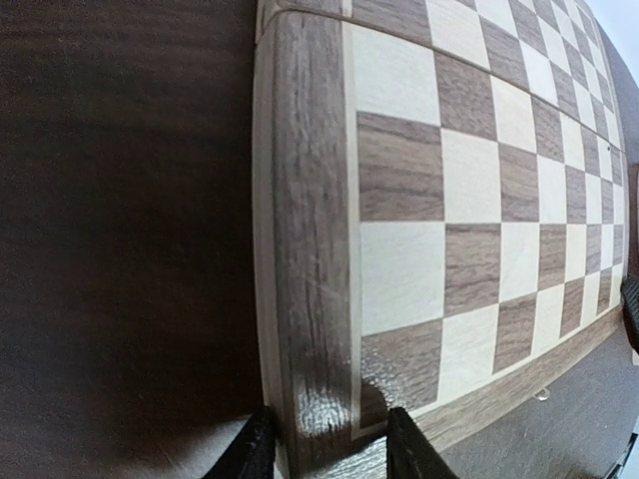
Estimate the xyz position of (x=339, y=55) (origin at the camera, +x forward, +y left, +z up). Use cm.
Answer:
(8.0, -0.3, 5.2)

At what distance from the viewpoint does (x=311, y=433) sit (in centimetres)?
8.4

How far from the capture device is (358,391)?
0.299ft

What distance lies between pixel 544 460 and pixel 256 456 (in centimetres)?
27.4

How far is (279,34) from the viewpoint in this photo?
0.241ft

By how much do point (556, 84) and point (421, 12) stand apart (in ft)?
0.343

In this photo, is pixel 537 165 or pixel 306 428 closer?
pixel 306 428

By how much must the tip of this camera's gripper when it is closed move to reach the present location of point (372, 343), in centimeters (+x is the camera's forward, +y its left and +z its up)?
(-0.2, -1.1, 2.7)

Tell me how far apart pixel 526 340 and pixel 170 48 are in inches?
6.94

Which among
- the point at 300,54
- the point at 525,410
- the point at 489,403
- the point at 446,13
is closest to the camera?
the point at 300,54

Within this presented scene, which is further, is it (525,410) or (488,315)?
(525,410)

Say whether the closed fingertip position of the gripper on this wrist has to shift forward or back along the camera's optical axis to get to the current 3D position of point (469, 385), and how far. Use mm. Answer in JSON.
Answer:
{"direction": "forward", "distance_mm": 20}

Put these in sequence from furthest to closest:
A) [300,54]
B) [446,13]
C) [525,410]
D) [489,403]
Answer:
[525,410] > [489,403] > [446,13] > [300,54]

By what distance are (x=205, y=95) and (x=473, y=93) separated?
9.2cm

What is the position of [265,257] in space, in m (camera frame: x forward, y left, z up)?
(0.082, 0.016, -0.002)

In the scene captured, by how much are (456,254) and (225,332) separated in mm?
77

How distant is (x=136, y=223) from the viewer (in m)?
0.083

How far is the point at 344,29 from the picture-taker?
0.081 metres

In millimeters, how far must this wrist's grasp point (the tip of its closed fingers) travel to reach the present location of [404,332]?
36

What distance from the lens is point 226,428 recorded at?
9.6 cm

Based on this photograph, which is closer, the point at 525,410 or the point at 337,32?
the point at 337,32

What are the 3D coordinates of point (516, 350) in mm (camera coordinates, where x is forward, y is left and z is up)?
(125, -81, -43)

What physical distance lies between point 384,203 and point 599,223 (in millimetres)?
175

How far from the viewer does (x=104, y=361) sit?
0.259 ft

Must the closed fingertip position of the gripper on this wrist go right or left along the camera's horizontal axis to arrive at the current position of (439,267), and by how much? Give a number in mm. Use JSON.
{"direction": "right", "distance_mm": 34}

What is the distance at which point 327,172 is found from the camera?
0.269ft

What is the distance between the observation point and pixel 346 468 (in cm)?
9.3
